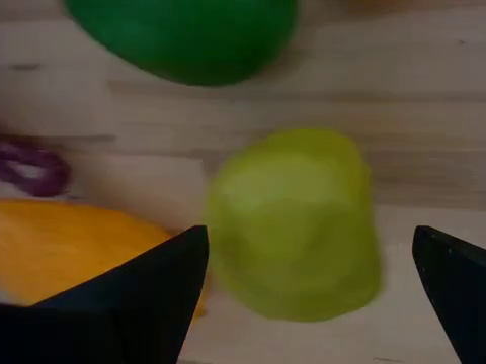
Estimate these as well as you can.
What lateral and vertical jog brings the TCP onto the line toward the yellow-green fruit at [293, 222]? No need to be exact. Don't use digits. seven millimetres to the left; seven millimetres up
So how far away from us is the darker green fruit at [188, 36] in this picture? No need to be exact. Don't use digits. ninety-nine millimetres
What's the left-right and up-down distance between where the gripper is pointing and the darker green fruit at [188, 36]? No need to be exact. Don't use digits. forty millimetres to the left; sixty-four millimetres up
